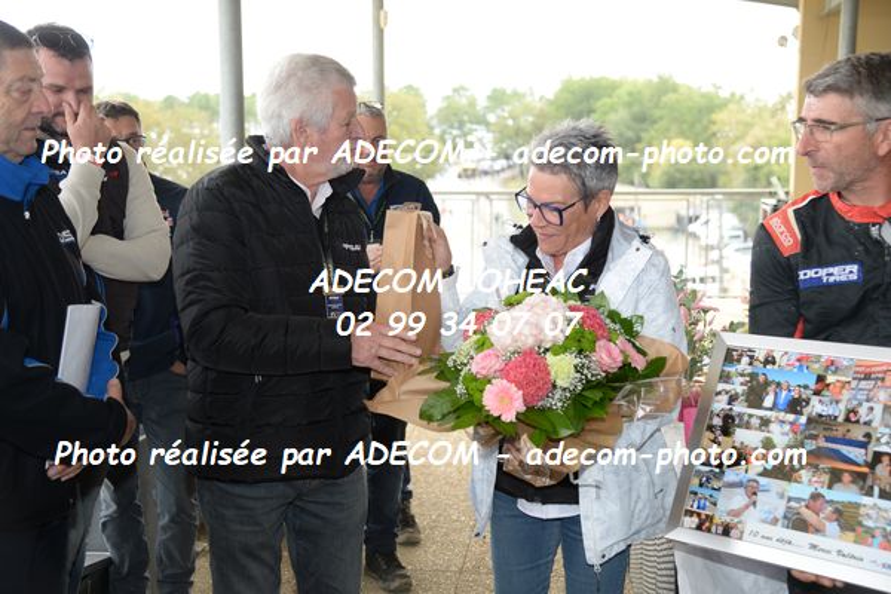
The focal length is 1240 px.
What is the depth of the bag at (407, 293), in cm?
232.0
